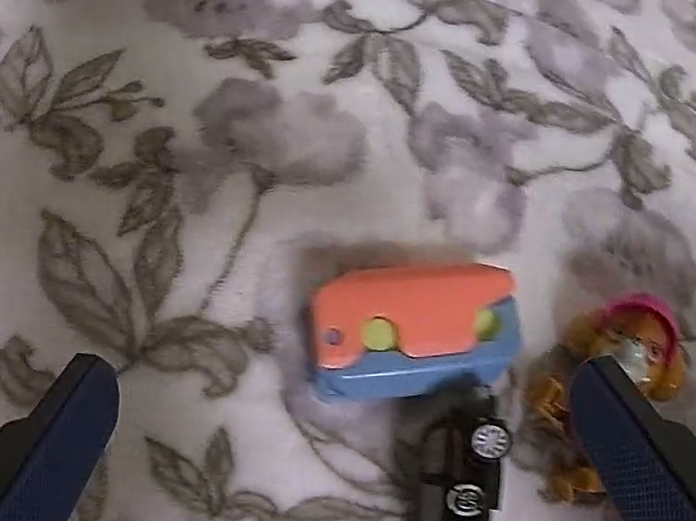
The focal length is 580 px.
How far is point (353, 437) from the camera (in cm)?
17.6
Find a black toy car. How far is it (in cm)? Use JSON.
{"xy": [464, 447], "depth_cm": 15.3}
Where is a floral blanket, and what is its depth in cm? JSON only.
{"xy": [91, 34], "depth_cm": 21.6}
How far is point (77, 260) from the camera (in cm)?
18.2
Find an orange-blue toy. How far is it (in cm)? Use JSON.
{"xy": [391, 333], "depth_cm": 17.5}
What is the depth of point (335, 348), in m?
0.168
